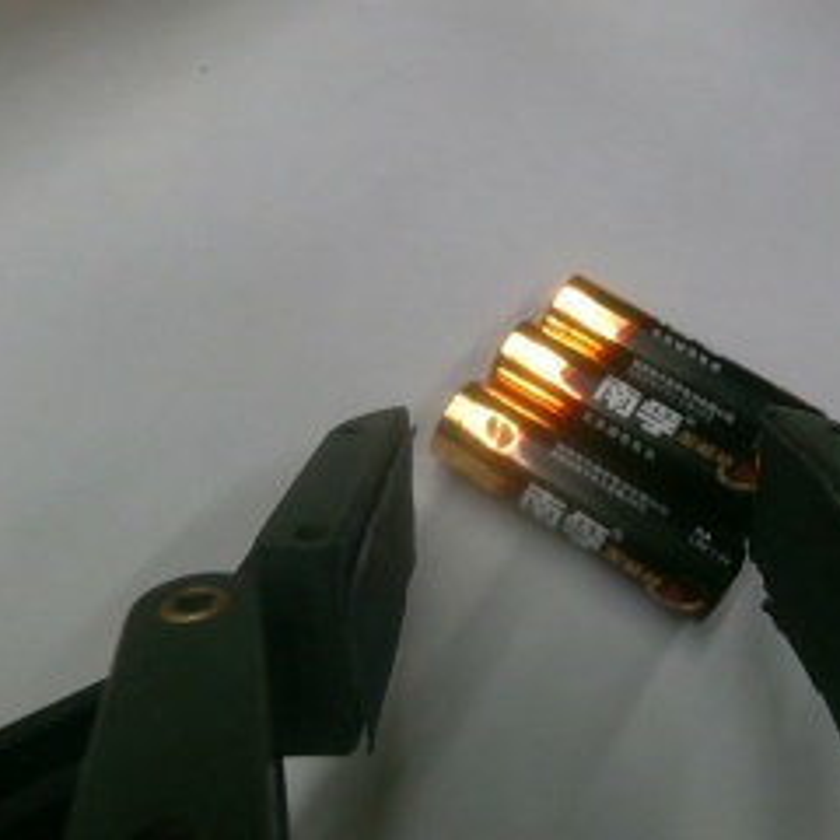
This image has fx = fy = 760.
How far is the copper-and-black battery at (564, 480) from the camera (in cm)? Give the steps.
Actual size ~ 5.0 cm
Opposite edges: (448, 406), (729, 584)
Size in the image = sqrt((729 - 448)**2 + (584 - 406)**2) = 333 px
Distance from the camera = focal length * actual size / size in the image = 760 * 5.0 / 333 = 11.4 cm
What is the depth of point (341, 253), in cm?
14.6
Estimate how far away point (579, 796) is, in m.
0.102
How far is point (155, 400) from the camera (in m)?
0.125
